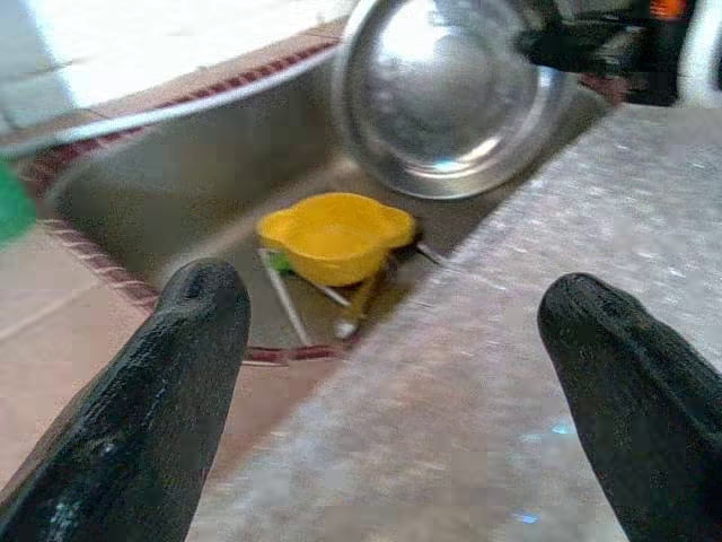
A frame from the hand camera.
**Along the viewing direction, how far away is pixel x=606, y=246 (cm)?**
18.2 cm

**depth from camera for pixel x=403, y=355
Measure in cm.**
15.2 cm

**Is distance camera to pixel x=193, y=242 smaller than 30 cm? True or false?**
false

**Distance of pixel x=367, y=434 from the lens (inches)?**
5.2 in

